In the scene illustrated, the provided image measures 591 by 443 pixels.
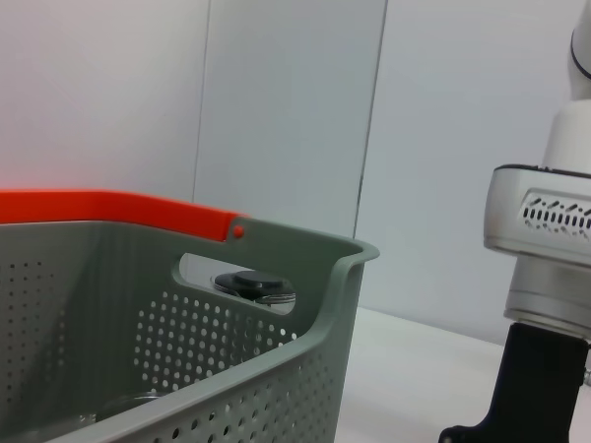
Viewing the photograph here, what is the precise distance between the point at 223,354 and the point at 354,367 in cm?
26.1

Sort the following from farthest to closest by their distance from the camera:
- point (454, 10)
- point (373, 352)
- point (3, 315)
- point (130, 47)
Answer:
1. point (454, 10)
2. point (373, 352)
3. point (130, 47)
4. point (3, 315)

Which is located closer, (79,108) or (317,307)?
(317,307)

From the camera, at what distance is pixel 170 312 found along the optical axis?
1.534ft

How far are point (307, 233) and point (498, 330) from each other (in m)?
0.54

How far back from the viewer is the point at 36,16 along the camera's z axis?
41.5 centimetres

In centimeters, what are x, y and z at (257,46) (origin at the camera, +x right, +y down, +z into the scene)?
(-4.0, -18.3, 63.4)

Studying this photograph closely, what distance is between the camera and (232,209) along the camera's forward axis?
64.9cm

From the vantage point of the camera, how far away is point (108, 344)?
47.8cm

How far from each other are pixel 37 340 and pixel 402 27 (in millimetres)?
650

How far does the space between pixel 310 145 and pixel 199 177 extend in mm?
216

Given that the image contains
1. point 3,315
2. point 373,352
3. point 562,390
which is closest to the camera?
point 562,390

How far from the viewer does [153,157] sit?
0.53 m

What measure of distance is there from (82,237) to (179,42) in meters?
0.20

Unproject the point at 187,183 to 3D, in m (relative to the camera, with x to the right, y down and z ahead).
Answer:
(-0.104, -0.037, 0.579)

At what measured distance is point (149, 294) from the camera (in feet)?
1.55

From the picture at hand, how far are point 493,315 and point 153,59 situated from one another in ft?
1.92

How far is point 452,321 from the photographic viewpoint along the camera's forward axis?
870 millimetres

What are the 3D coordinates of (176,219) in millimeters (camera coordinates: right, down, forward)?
(-91, -2, 461)

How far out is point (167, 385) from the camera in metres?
0.47

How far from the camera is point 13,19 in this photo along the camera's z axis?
401mm

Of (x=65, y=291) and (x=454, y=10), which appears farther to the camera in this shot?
(x=454, y=10)

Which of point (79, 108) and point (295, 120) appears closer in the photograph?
point (79, 108)
